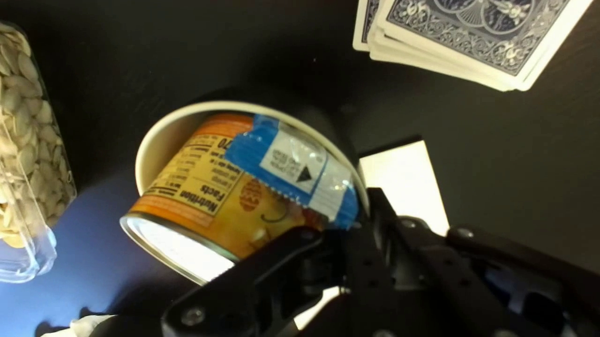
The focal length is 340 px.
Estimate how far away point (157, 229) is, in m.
0.131
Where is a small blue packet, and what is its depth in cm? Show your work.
Location: (273, 151)
Opposite edges: (244, 132), (358, 206)
Apparent size = √((358 - 244)² + (206 - 132)²) = 136 px
True size ≈ 5.3 cm
Distance from the camera = focal length × true size / apparent size = 340 × 5.3 / 136 = 13.2 cm
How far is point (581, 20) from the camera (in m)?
0.181
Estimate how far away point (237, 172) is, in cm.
13.3
